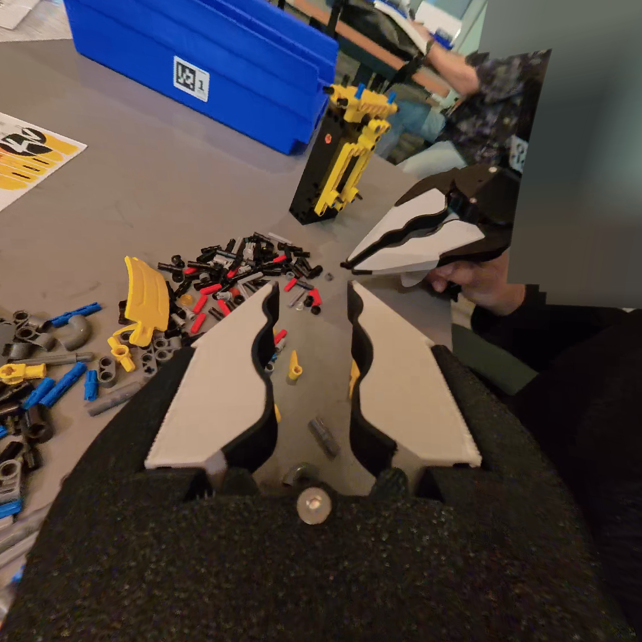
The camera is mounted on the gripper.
distance the surface at (259, 105) and the surface at (195, 328)
Around 30.2 centimetres.
Determine the distance from the surface at (86, 14) to the surface at (232, 220).
Around 28.6 centimetres.
I'd like the distance from the camera to the surface at (417, 373).
Around 8.5 centimetres.
At what distance from the camera does the surface at (232, 220) appear?
Around 27.3 centimetres.
